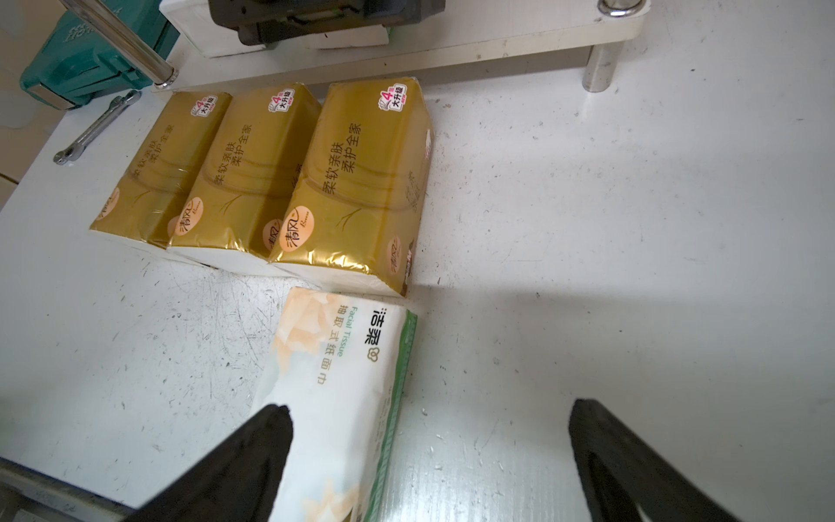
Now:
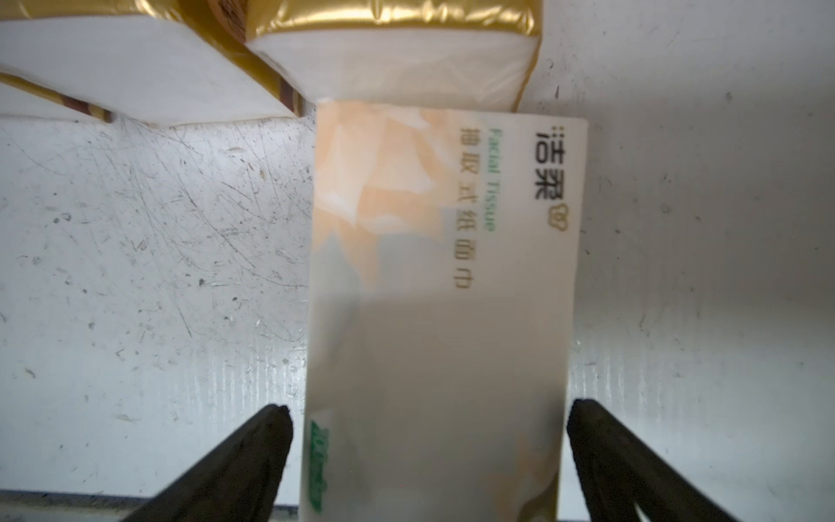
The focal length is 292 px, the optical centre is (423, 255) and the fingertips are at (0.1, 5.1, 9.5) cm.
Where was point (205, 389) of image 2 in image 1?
[206, 436]
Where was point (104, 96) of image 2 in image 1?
[216, 264]
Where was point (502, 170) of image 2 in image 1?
[352, 327]
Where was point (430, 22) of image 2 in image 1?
[329, 266]
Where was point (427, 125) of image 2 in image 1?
[327, 302]
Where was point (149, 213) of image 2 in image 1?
[217, 319]
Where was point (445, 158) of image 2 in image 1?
[328, 318]
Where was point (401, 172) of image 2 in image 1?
[308, 323]
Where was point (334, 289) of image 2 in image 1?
[271, 378]
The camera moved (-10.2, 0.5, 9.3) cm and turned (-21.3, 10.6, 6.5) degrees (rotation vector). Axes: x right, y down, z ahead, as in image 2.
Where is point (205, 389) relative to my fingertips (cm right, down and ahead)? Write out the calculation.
In image 1: (206, 436)
Lens distortion: small, but non-square pixels can throw off triangulation
Estimated depth: about 15.8 cm
Right of the camera: about -11.8 cm
Down from the camera: about 6.8 cm
From the fingertips = (right, down, depth) - fingertips = (-11.8, 6.8, 15.8) - (0.1, 5.1, 9.5) = (-11.9, 1.7, 6.3) cm
Between the fingers? no
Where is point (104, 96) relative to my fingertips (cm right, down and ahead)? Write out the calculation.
In image 1: (216, 264)
Lens distortion: small, but non-square pixels can throw off triangulation
Estimated depth: about 12.8 cm
Right of the camera: about -14.0 cm
Down from the camera: about -6.5 cm
From the fingertips = (right, down, depth) - fingertips = (-14.0, -6.5, 12.8) - (0.1, 5.1, 9.5) = (-14.1, -11.6, 3.3) cm
Between the fingers? no
